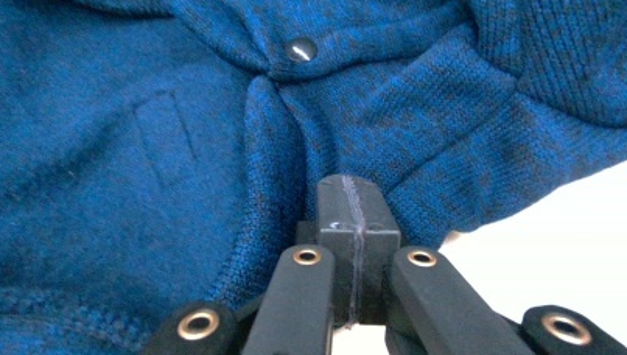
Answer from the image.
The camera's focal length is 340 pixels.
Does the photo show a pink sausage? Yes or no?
No

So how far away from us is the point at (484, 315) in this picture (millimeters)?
56

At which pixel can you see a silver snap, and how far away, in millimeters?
(301, 47), 140 mm

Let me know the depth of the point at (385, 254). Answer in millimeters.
77

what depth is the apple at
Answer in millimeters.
Apple not visible

